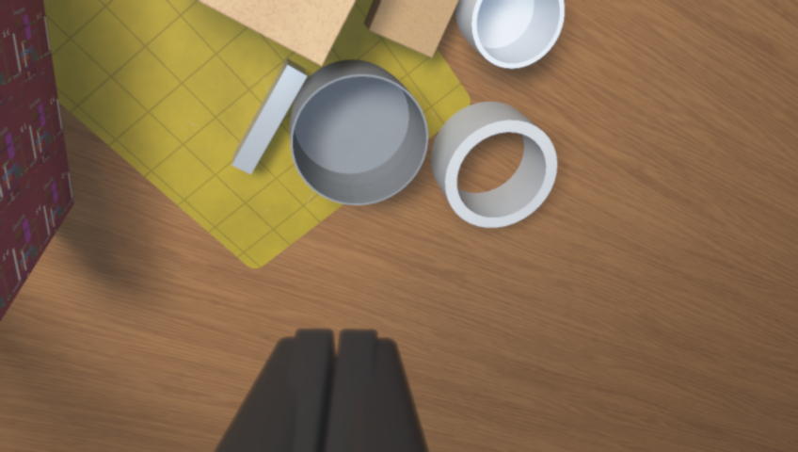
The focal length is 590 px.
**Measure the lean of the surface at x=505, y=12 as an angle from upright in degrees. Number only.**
90

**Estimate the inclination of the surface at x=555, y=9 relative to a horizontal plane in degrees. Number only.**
87

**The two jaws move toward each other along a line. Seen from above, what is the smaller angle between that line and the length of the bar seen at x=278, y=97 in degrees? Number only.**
56

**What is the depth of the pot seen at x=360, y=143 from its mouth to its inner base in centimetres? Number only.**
5.2

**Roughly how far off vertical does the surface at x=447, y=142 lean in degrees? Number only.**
0

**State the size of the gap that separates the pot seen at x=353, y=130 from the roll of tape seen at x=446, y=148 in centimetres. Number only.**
2.3

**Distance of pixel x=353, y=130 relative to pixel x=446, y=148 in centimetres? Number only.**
7.7

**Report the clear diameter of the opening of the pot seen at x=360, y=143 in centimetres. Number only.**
9.9

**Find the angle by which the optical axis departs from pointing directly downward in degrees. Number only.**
31

